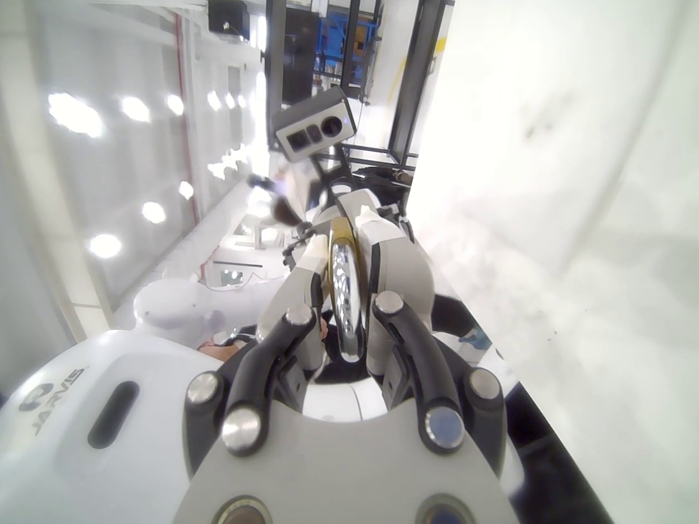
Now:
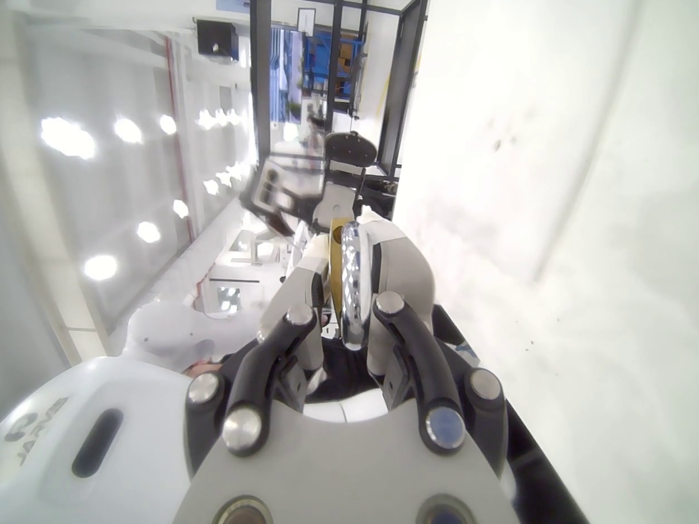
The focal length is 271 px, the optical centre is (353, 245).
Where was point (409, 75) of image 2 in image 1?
[427, 60]
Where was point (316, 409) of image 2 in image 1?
[324, 391]
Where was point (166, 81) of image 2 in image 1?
[174, 59]
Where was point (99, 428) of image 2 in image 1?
[115, 399]
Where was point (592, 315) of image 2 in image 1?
[623, 305]
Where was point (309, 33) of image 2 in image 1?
[322, 14]
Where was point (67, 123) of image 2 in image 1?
[74, 99]
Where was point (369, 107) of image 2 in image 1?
[381, 93]
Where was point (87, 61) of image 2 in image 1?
[96, 36]
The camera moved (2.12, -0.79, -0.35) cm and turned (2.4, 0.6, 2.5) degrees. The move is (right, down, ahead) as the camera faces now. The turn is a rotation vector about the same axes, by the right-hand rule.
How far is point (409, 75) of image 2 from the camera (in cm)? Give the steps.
In image 1: (427, 60)
Lens distortion: small
With the camera's turn undone = (427, 60) rotated by (-2.4, -0.6, -2.5) degrees = (414, 74)
Disparity in x = 414 − 409 = 5 px, too small to triangulate
Depth by eye ≈ 122.5 cm
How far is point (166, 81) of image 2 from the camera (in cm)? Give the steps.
In image 1: (174, 59)
Lens distortion: too large to triangulate
Depth by eye ≈ 455.5 cm
